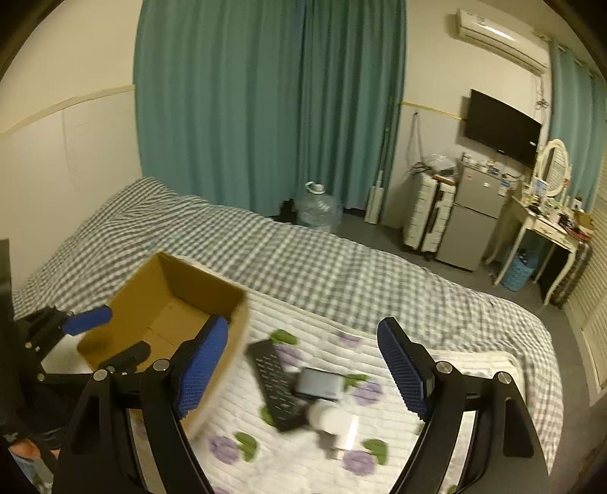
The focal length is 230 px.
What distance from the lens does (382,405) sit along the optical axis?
0.28 m

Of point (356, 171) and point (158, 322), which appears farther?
point (356, 171)

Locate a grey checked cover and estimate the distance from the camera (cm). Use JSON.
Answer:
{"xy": [304, 258], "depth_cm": 47.8}

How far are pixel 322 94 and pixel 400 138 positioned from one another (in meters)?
0.80

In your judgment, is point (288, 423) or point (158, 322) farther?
point (158, 322)

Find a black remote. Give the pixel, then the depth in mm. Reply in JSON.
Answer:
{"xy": [275, 384], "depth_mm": 296}

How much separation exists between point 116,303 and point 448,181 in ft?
5.78

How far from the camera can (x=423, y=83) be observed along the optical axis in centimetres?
132.8

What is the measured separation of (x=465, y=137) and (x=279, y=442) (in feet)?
6.97

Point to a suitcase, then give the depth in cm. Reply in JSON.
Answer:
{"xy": [427, 217], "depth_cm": 151.3}

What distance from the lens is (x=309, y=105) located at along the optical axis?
182.5 centimetres

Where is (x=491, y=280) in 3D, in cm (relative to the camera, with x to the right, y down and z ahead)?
(160.2, 21.0, 150.3)

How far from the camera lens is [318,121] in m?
1.91

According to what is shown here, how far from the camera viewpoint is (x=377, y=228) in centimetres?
210.0

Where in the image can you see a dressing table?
(546,228)

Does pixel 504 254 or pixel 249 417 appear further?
pixel 504 254

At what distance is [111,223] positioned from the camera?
46.5 cm

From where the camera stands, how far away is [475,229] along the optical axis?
1395 mm

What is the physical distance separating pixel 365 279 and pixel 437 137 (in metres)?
1.76

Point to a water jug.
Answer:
(317, 209)

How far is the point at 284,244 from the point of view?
0.52 m

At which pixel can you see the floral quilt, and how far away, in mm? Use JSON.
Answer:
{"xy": [360, 362], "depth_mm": 330}

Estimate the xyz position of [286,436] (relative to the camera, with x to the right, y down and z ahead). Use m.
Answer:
(-0.021, 0.246, 0.249)
